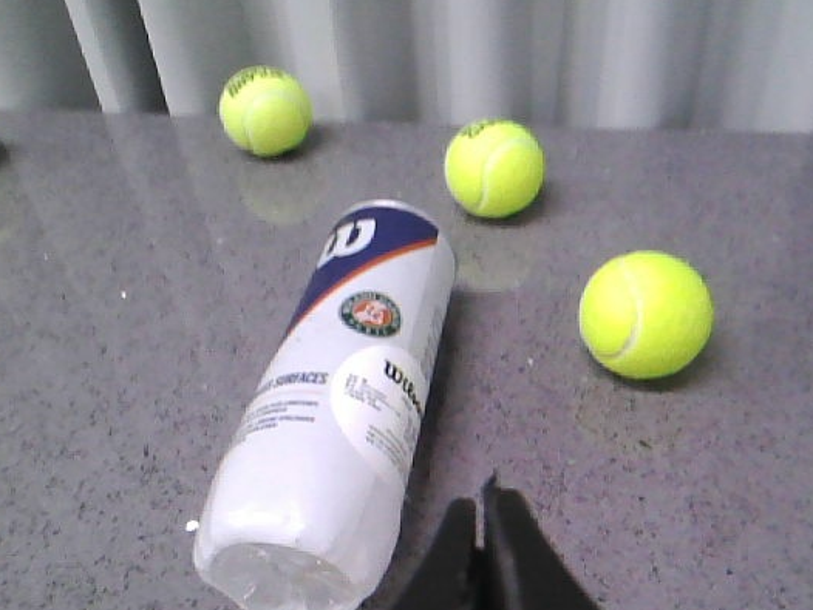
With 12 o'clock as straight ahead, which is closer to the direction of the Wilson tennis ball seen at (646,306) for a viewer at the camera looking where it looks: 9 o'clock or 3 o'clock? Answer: 3 o'clock
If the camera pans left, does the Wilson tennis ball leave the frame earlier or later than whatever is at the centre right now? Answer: earlier
